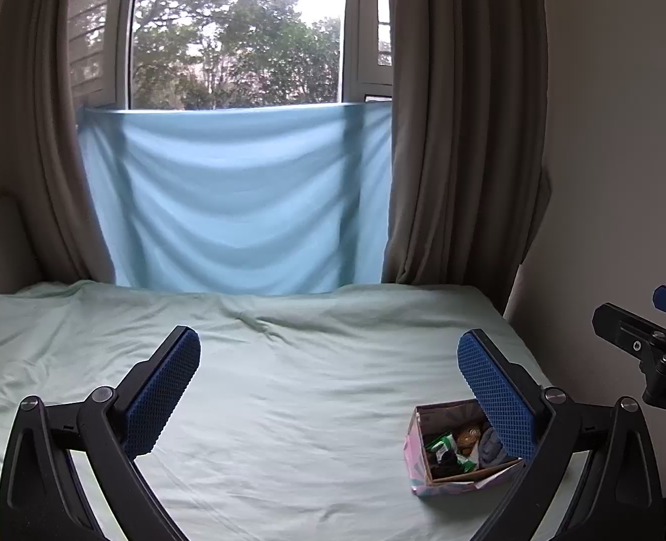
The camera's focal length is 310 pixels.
depth at the pale green bed at (x=280, y=386): 0.691 m.
distance from camera to pixel (x=460, y=304): 0.927 m.
direct distance the small cardboard box at (x=413, y=452)–the pale green bed at (x=280, y=386): 0.345 m.
more remote of pixel (x=201, y=280) and the small cardboard box at (x=413, y=452): Pixel (x=201, y=280).
camera depth of pixel (x=459, y=255): 1.048 m.
